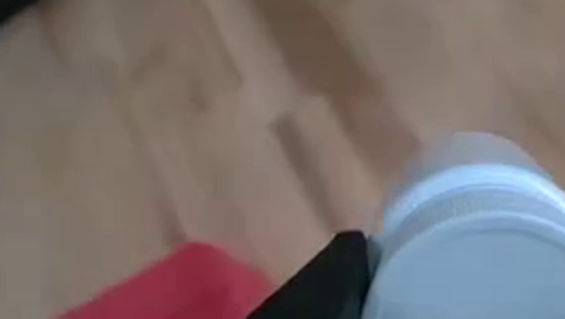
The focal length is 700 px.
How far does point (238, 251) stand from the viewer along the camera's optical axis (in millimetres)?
490

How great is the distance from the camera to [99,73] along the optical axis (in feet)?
1.918

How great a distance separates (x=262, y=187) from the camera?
495mm

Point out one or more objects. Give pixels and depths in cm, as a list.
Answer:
- white pill bottle (486, 315): 8.5 cm

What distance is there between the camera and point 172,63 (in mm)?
557

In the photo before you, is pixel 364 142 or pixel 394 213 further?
pixel 364 142

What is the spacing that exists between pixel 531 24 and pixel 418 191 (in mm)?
379

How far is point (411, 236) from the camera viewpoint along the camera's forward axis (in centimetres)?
8.7

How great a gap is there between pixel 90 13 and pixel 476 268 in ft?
1.859

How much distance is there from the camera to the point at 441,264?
0.282 ft

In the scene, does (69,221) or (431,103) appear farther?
(69,221)

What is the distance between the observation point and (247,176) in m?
0.503

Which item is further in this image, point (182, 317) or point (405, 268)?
point (182, 317)

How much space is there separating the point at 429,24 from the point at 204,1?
18.5cm

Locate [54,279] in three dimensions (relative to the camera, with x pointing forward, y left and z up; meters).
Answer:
(0.550, 0.161, -0.086)

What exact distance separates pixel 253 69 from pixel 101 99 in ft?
0.425

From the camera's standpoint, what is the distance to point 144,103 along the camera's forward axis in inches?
21.97

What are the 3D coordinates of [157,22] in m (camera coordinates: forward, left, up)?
(0.575, 0.095, 0.108)
